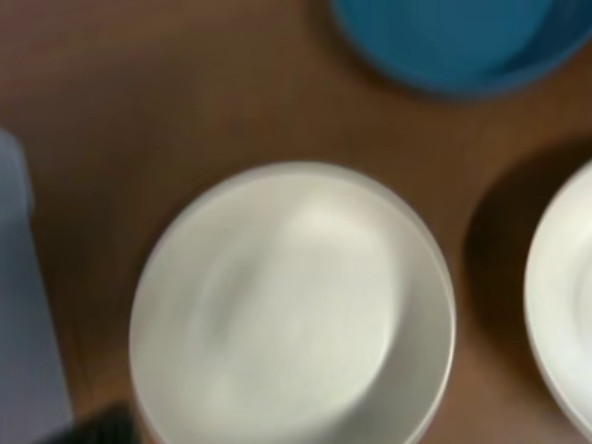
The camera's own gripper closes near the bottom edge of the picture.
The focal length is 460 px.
Advance the TCP 98 mm along its approach direction: would it remain short of the large bowl at (294, 313)? Reply YES or NO.
Answer:
YES.
Say whether the arm needs to shift left or right to align with the large bowl at (294, 313).
Answer:
left
